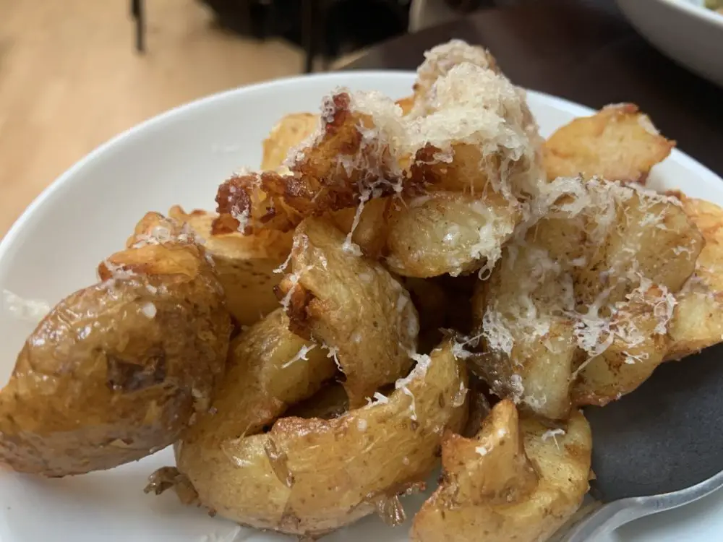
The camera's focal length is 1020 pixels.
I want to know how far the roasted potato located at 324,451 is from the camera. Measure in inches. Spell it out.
eight inches

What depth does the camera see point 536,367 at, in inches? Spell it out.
nine inches

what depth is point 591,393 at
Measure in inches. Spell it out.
nine inches

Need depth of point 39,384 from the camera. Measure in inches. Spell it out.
eight inches

